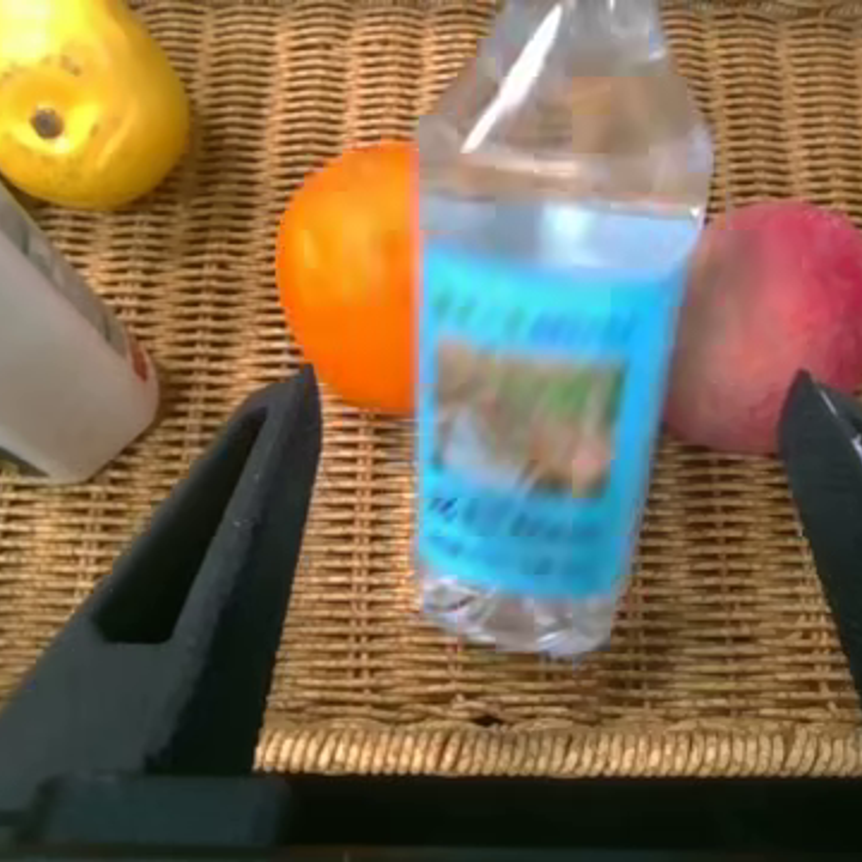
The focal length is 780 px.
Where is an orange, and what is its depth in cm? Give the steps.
Location: (348, 216)
Edge pixels: (345, 154), (345, 398)
Apparent size = 398 - 154 = 244 px
Actual size: about 7.0 cm
Distance from the camera = focal length * actual size / apparent size = 780 * 7.0 / 244 = 22.4 cm
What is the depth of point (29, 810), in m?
0.066
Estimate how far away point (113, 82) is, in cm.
24.3
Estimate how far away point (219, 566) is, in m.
0.092
